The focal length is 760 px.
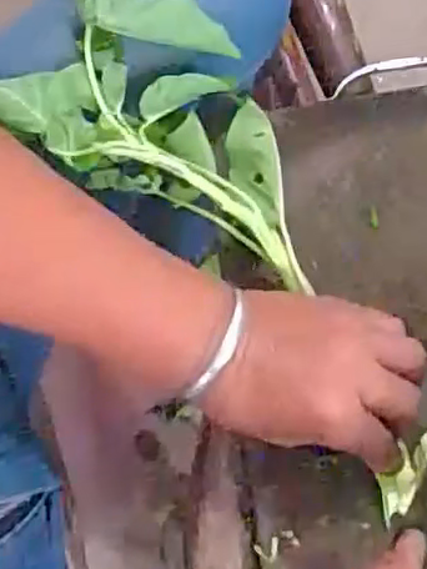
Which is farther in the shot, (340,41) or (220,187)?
(340,41)

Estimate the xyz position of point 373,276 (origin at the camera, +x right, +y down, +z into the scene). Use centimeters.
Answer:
(9.9, -0.6, 47.1)

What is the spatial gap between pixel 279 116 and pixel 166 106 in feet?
0.254

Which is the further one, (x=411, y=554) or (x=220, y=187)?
(x=220, y=187)

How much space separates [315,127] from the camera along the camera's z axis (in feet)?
1.576

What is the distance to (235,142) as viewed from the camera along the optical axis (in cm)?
47.2

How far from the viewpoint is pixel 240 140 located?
470 millimetres

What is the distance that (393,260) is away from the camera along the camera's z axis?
1.541 ft

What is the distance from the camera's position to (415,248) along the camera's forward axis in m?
0.469

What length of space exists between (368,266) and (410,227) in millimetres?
36

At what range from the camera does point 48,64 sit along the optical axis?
44.1 cm

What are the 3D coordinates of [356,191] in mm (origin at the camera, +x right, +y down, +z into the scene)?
(91, -59, 477)

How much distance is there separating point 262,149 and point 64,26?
138 mm

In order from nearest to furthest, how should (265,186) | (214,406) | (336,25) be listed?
1. (214,406)
2. (265,186)
3. (336,25)

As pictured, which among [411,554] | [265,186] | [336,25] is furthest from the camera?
[336,25]

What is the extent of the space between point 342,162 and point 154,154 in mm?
128

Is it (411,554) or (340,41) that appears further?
(340,41)

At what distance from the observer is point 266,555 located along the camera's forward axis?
0.457 metres

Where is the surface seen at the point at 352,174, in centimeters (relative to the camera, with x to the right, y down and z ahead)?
(8.9, -7.1, 47.7)

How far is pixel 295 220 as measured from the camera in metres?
0.480

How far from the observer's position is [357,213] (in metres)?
0.476

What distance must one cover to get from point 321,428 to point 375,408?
0.032 metres

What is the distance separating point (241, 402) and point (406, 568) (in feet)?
0.347
